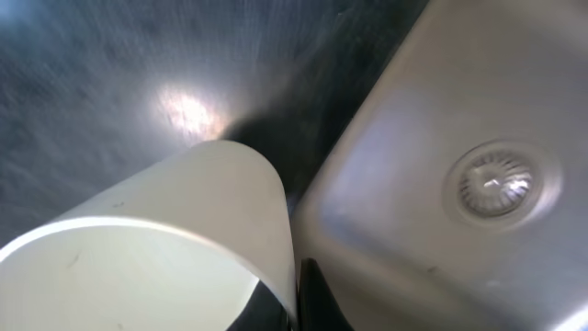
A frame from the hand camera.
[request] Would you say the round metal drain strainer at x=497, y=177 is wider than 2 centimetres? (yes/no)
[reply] yes
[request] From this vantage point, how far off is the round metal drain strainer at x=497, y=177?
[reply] around 14.9 centimetres
